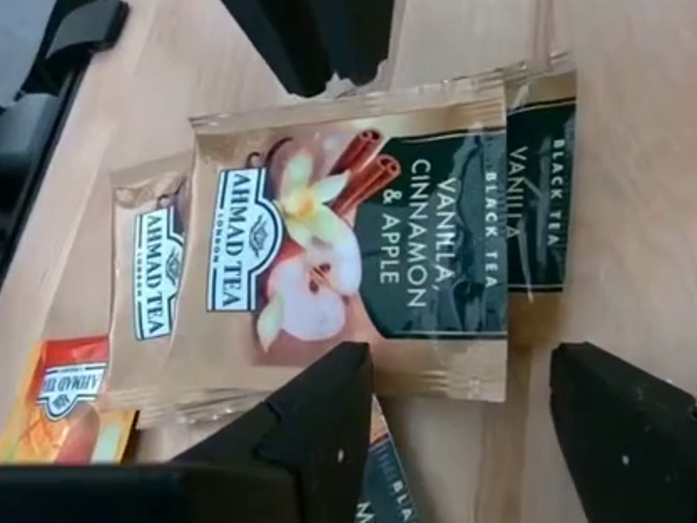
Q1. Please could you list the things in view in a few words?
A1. Tea sachets, black gripper parts, pale wooden surface, dark object at the top left.

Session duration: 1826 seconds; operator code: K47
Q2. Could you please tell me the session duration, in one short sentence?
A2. The session duration is 1826 seconds.

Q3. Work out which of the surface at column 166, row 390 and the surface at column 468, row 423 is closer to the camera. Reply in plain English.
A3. Depth-wise, of the surface at column 166, row 390 and the surface at column 468, row 423, the nearer is the surface at column 468, row 423.

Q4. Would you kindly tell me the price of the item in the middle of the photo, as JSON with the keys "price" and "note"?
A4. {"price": null, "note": "The price can't be told from the photo."}

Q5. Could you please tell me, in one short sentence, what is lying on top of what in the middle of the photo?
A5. A vanilla, cinnamon and apple tea sachet is lying on top of other tea sachets.

